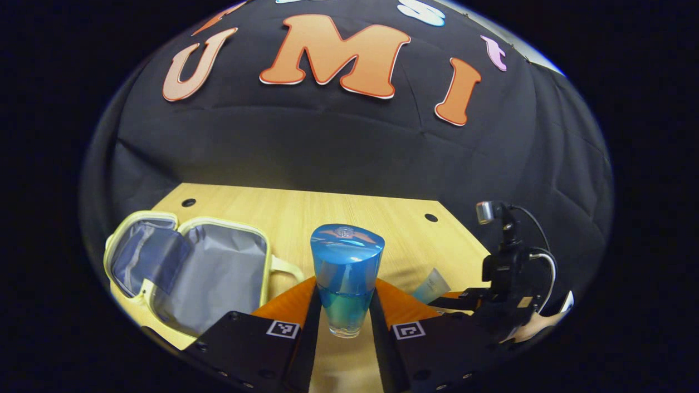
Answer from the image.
Operator: Find the depth of the tabletop near (336, 211). (in centimetres)
Robot: Approximately 55.1cm.
Operator: Give the depth of the blue bottle near (347, 274) relative to the camera. (in centimetres)
Robot: Approximately 9.0cm.
Operator: The surface at (415, 233) is further than the surface at (331, 114) by how much, in centimetres?
Robot: Approximately 7.2cm.
Operator: Camera-to-surface at (361, 205) range, in centimetres?
Robot: Approximately 60.7cm.
Operator: distance camera the surface at (313, 312)
(in centimetres)
Robot: Approximately 8.4cm.
Operator: Tell me the distance between the camera and the surface at (368, 220). (in centimetres)
Robot: Approximately 53.8cm.
